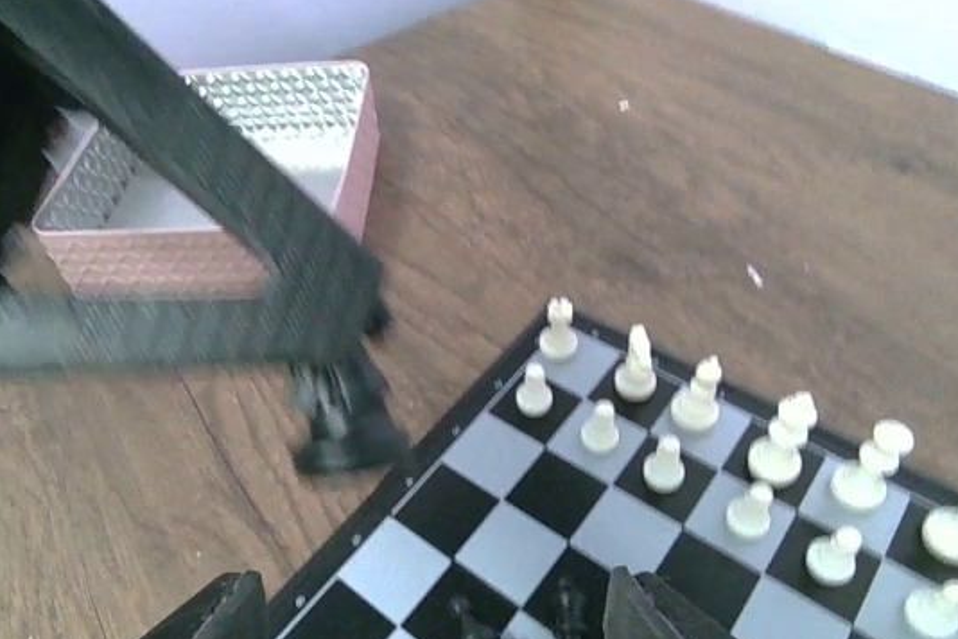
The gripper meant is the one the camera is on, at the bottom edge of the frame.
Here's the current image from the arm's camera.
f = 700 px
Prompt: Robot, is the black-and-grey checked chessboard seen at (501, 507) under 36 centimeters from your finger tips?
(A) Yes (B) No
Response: (A) Yes

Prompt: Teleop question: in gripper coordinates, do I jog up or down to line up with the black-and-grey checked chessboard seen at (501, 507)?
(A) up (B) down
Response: (B) down

